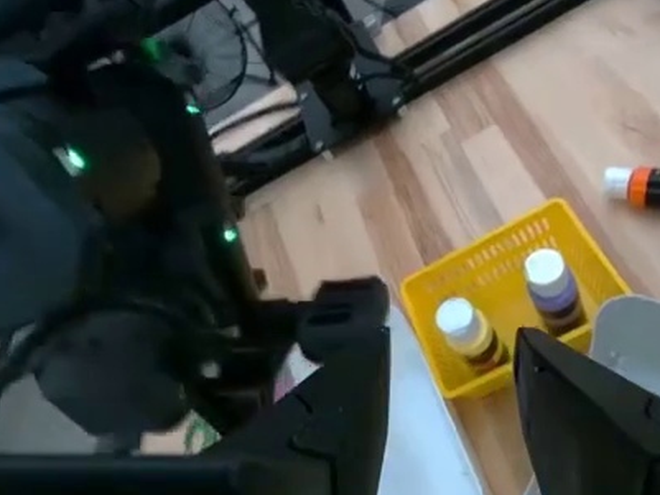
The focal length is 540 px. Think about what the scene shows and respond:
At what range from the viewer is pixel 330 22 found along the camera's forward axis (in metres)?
0.556

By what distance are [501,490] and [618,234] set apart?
0.767 ft

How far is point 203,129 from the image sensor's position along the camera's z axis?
9.74 inches

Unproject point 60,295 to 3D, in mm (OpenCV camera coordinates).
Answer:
(-79, 14, 171)

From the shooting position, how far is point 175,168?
0.780ft

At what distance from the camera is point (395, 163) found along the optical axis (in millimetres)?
612

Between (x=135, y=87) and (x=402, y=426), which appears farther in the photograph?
(x=402, y=426)

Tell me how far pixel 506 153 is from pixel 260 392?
389 mm

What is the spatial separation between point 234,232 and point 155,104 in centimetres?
6.5

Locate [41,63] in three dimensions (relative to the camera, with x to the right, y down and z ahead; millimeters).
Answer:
(-98, -63, 200)

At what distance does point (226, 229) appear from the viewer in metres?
0.254

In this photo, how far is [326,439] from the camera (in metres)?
0.063

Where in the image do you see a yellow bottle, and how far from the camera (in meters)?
(464, 329), 0.355 meters

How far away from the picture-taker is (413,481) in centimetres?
41.2

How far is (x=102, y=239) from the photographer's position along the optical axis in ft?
0.573

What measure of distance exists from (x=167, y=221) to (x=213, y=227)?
2.0 cm

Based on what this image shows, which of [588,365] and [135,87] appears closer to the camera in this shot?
[588,365]

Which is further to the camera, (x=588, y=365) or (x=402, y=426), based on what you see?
(x=402, y=426)
